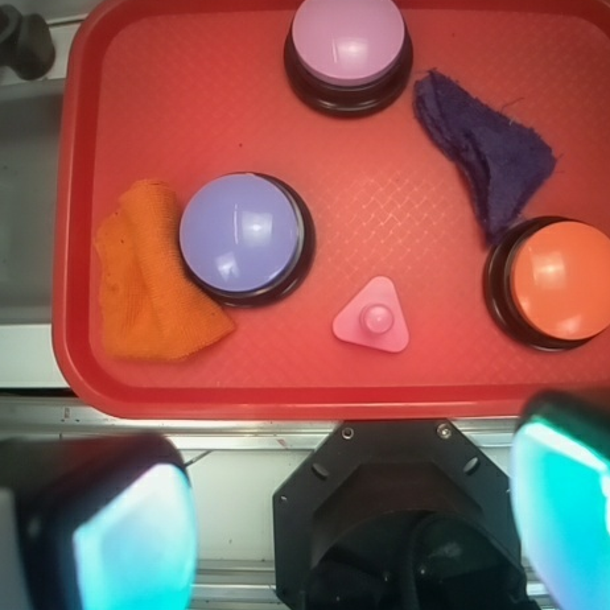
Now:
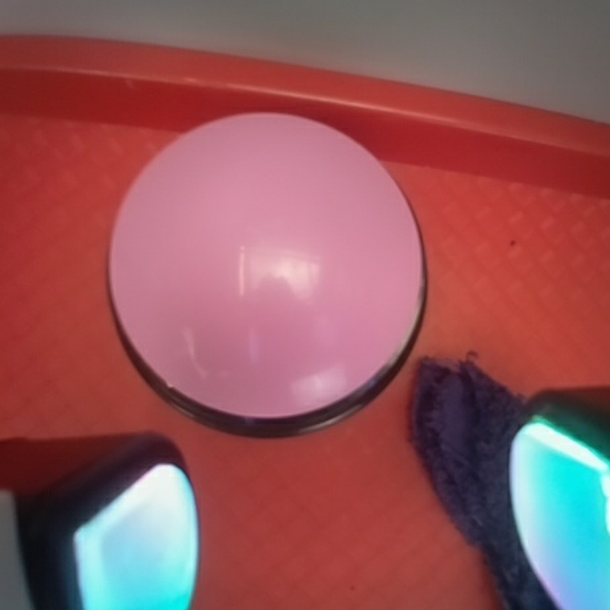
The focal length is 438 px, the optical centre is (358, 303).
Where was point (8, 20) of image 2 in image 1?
out of view
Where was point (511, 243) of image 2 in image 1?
[454, 34]
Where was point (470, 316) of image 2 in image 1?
[437, 65]
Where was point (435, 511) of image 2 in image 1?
[429, 146]
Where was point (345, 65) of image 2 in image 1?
out of view
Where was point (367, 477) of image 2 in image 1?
[398, 134]
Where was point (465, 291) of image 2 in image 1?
[434, 55]
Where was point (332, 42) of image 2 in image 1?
out of view
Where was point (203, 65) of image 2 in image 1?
out of view
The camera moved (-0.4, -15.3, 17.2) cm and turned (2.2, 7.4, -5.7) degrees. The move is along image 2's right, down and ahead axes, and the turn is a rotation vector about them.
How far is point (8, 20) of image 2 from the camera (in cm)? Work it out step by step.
In image 1: out of view, so can't triangulate
Estimated depth ≈ 10.8 cm
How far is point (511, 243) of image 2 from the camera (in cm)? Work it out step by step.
In image 1: (454, 34)
Lens distortion: too large to triangulate
Estimated depth ≈ 13.9 cm
